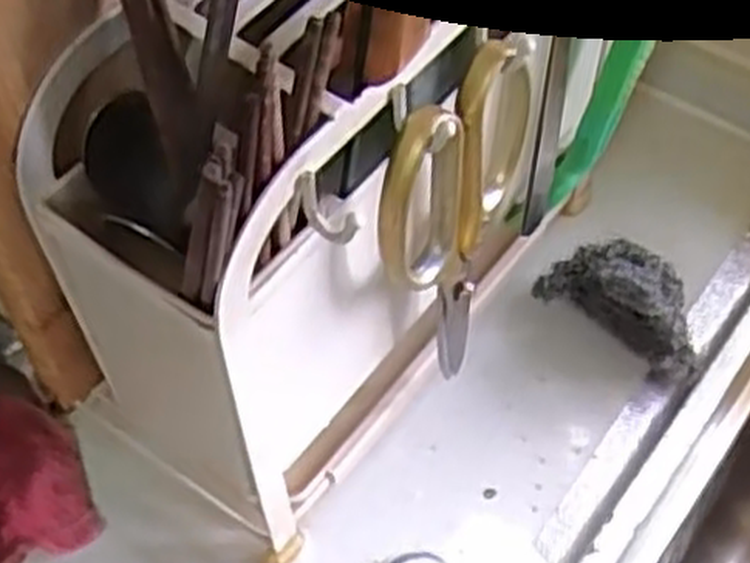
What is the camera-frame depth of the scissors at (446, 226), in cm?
46.7
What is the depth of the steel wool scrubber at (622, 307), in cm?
59.4
